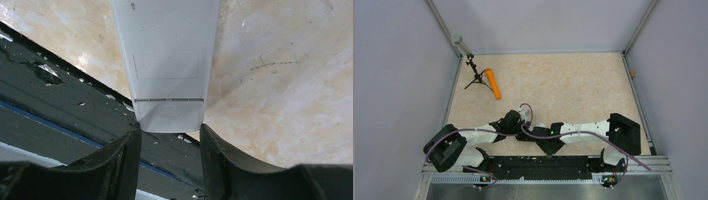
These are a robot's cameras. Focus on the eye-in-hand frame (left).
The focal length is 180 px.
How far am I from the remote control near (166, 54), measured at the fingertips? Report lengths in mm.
67
